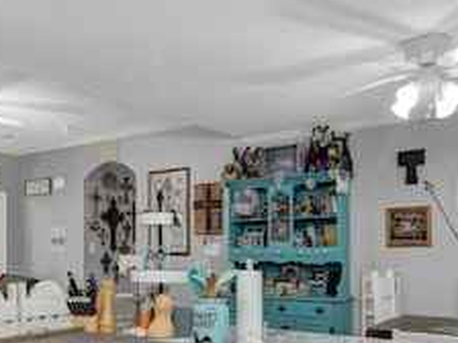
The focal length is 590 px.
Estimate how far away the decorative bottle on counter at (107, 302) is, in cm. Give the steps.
Edges: (106, 278), (106, 334)
Physical size ≈ 19.6 cm
Size in the image = 334 - 278 = 56 px
Depth = focal length × physical size / size in the image = 590 × 19.6 / 56 = 206.5 cm
